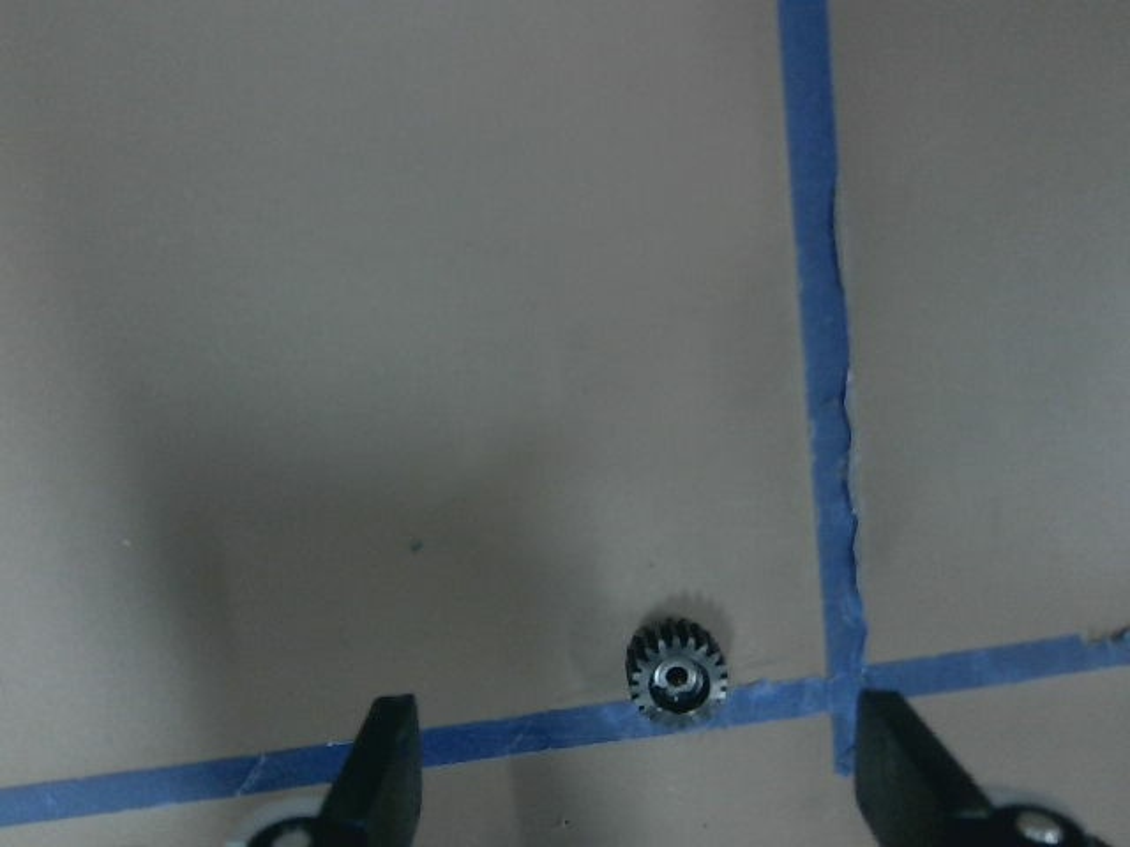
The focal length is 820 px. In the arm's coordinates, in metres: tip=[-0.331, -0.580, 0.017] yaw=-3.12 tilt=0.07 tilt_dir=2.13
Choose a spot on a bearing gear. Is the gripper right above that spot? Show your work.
Bearing gear: at (675, 667)
Going straight down, the gripper lands at: (623, 673)
Gap right in the picture ≈ 0.011 m
Gap up in the picture ≈ 0.001 m
Picture right, in the arm's axes = (cos(yaw), sin(yaw)) = (cos(-3.12), sin(-3.12)) = (-1.000, -0.022)
Picture up, in the arm's axes = (-sin(yaw), cos(yaw)) = (0.022, -1.000)
Move = gap right · picture right + gap up · picture up = 0.011 · (-1.000, -0.022) + 0.001 · (0.022, -1.000) = (-0.011, -0.001) m
Target = tip + move = (-0.331, -0.580) + (-0.011, -0.001) = (-0.342, -0.581) m
Distance to move = √((-0.011)² + (-0.001)²) = 0.011 m
Lined up (within 0.02 m)? 0.011 < 0.02, so yes
